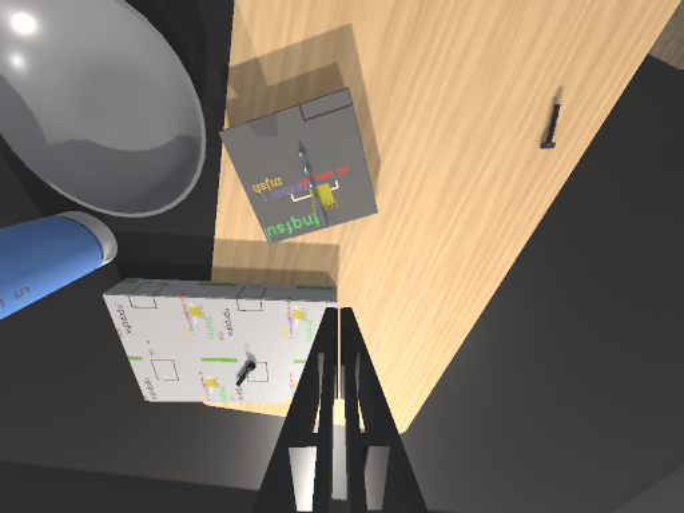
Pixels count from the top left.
How far away does the book at (217,337) sit from the point where this was shot? (Unit: cm)
I'd estimate 24.5 centimetres.
How much farther than the bowl at (99,104) is the bolt at (246,373) from the camera? (Unit: cm)
The gap is 7.6 centimetres.
How far is the box at (283,170) from where the picture was taken? (Unit: cm)
18.7 centimetres or so.
Any idea how far the book at (217,337) is from the box at (283,170)? (Unit: cm)
17.6 centimetres
